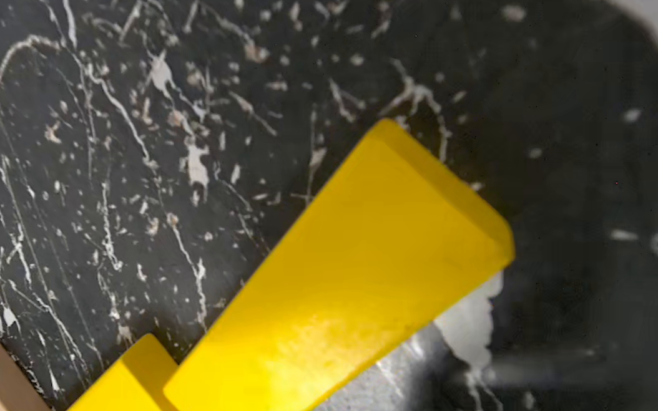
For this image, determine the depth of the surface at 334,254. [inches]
3.1 in.
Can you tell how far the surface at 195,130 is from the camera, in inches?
3.9 in.
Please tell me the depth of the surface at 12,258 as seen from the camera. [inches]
5.5 in.
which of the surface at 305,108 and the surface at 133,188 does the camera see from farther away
The surface at 133,188.
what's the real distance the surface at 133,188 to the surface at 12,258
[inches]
3.0 in.
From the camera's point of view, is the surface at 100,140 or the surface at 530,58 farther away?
The surface at 100,140.
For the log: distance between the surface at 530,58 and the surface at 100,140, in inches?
3.9 in.
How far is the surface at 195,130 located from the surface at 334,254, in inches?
1.8 in.
